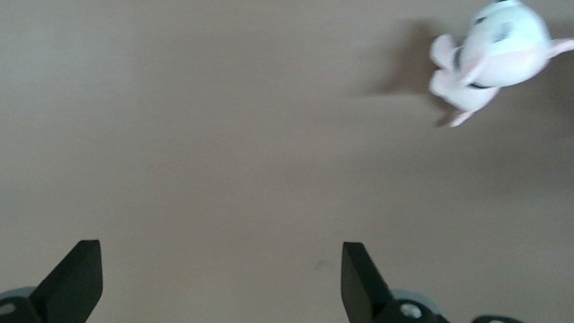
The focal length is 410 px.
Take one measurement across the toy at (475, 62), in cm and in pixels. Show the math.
Actual size ≈ 18.0 cm
Opposite edges: (431, 92), (542, 20)
Size in pixels = √((542 - 431)² + (92 - 20)²) = 132 px
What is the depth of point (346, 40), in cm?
64.0
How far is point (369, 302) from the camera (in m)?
0.11
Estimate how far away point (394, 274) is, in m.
0.68
